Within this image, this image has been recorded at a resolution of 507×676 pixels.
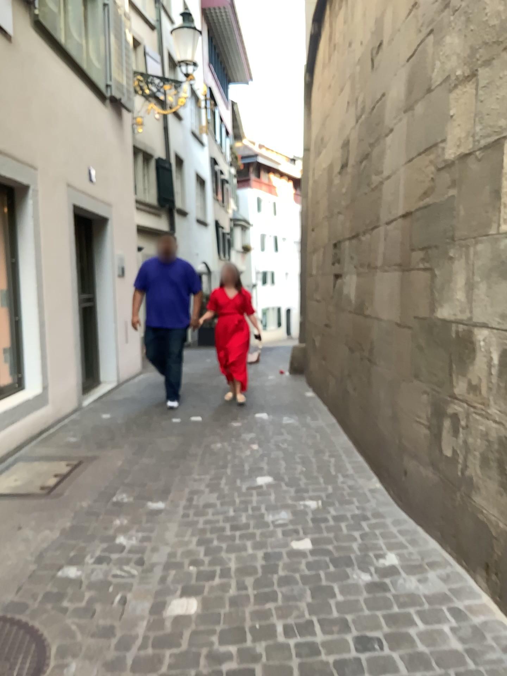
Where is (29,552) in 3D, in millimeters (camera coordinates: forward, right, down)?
(2689, -1055, 1045)

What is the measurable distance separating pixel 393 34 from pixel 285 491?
2.85 metres

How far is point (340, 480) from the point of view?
352 cm

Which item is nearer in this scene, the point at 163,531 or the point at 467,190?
the point at 467,190

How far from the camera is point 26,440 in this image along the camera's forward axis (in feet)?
14.7

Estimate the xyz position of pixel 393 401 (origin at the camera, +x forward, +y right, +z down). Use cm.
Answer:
(328, 81, 41)

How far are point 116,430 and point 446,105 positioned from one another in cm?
362

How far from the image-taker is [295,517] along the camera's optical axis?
2.98 meters

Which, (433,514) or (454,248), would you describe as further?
(433,514)

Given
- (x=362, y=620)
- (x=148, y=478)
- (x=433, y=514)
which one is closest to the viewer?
(x=362, y=620)

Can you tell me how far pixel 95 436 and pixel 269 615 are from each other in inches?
115

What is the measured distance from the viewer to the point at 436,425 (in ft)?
8.74

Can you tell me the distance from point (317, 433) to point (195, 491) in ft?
5.24

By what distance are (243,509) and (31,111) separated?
3674 mm

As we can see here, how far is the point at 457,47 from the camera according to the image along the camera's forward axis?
246 cm

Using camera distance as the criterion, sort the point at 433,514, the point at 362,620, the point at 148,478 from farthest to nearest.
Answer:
the point at 148,478
the point at 433,514
the point at 362,620

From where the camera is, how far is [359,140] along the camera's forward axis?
445cm

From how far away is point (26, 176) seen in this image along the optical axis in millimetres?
4547

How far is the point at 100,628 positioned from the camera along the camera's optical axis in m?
2.11

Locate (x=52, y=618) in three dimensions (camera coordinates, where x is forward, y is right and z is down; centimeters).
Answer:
(218, -77, 110)

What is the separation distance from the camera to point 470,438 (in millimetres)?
2311

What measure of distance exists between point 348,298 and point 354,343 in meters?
0.45

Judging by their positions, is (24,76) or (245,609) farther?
(24,76)
